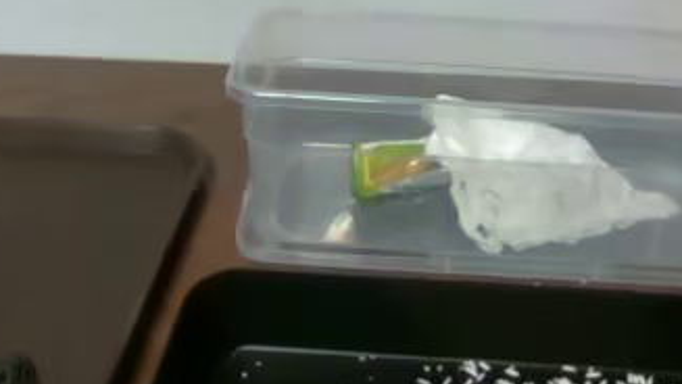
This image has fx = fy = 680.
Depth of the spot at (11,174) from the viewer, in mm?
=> 451 millimeters
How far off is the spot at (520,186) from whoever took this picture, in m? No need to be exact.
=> 0.39 meters
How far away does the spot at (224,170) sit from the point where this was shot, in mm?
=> 465 millimeters
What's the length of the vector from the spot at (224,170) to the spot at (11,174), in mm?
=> 138 millimeters
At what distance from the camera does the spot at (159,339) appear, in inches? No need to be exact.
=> 13 inches
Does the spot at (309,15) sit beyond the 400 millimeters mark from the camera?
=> yes
